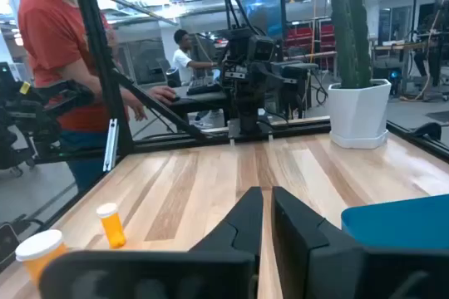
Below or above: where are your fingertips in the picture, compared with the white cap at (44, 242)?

Above

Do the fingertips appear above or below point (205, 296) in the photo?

Above

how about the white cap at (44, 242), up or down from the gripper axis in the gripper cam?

Down

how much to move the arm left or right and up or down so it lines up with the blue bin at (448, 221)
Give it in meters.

0.249 metres right, 0.144 metres down

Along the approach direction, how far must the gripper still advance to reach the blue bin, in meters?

~0.184 metres

